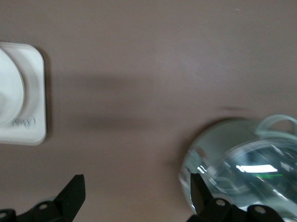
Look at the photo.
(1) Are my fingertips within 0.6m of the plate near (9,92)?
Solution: yes
